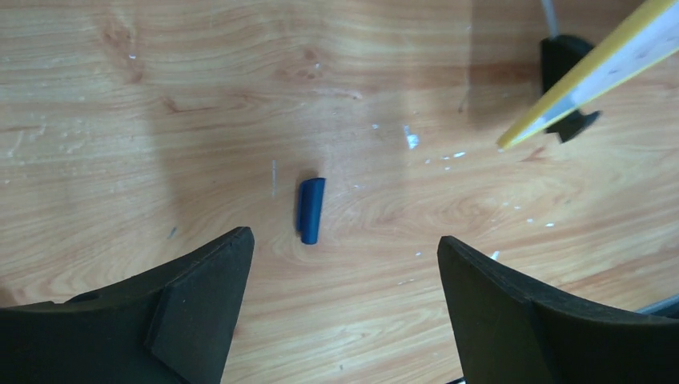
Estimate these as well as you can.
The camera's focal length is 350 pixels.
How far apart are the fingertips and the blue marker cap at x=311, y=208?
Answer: 2.5 in
